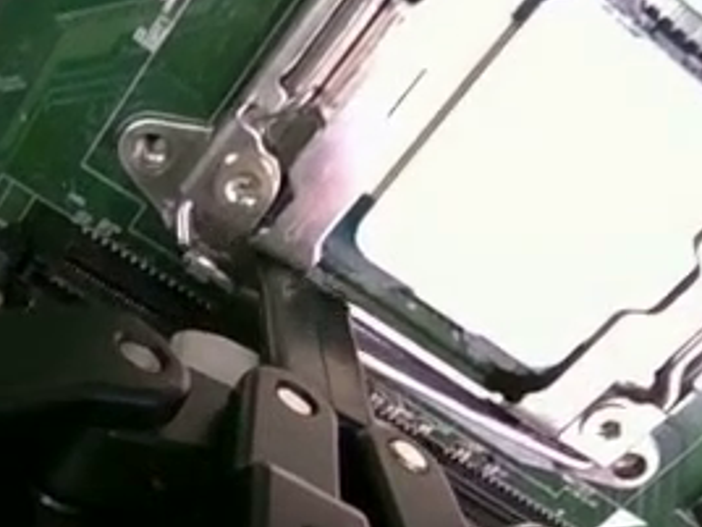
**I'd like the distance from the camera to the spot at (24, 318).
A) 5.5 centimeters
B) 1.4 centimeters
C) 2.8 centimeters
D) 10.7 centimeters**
D)

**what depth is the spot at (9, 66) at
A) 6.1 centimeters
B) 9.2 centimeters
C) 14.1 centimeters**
C)

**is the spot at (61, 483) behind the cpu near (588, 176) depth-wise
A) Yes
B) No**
B)

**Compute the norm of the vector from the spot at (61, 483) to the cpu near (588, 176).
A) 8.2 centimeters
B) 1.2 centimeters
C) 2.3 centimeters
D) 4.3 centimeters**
A)

